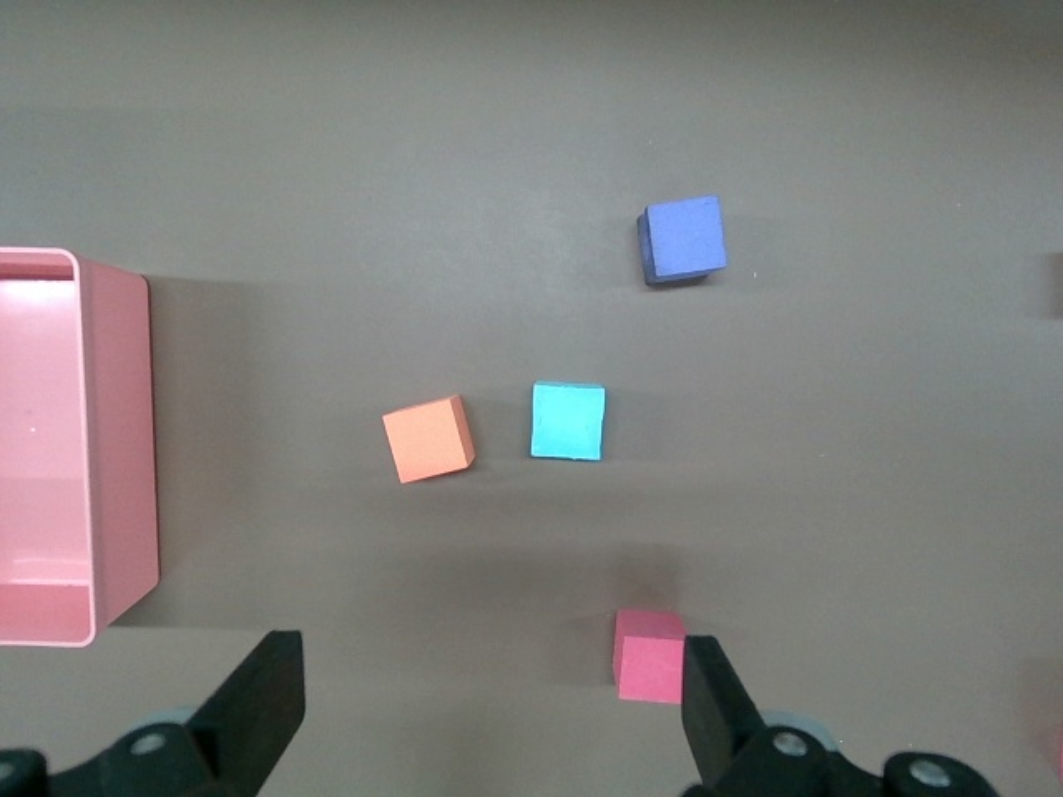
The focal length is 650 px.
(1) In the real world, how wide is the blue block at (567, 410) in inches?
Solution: 2.2
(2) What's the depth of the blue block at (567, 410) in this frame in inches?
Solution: 21.2
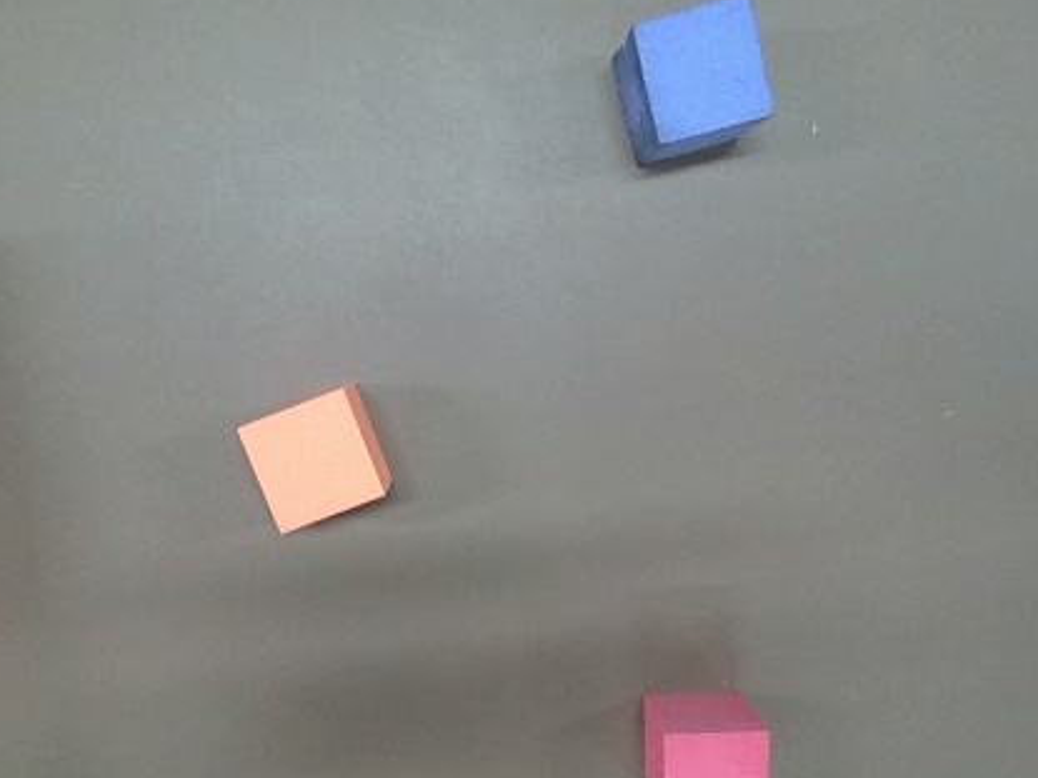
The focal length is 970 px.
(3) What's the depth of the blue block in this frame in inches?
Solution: 18.6
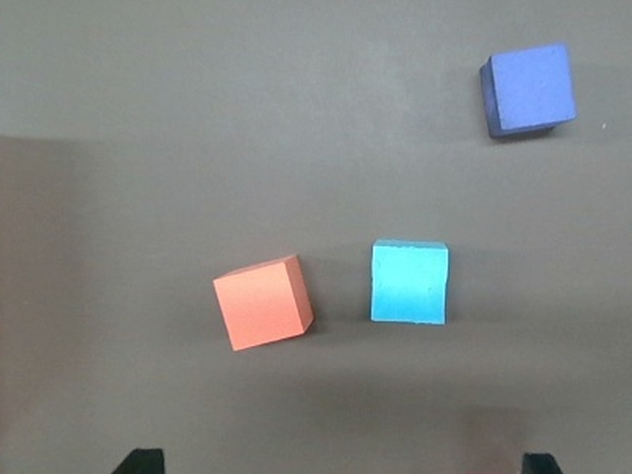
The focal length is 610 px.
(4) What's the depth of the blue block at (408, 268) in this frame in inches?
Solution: 18.9
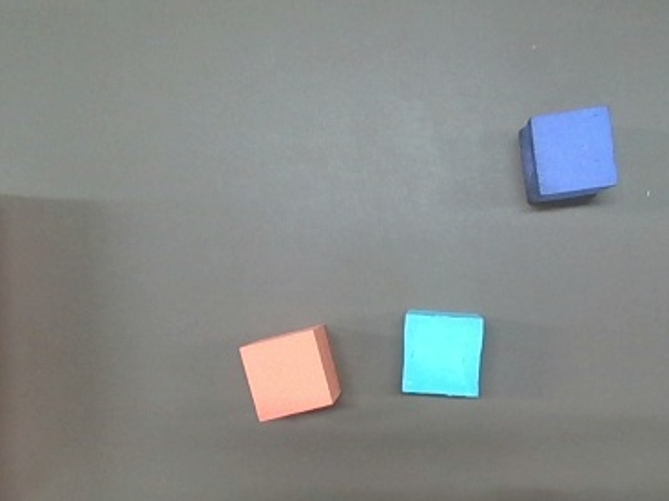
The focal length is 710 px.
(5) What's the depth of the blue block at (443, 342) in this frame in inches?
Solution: 21.1
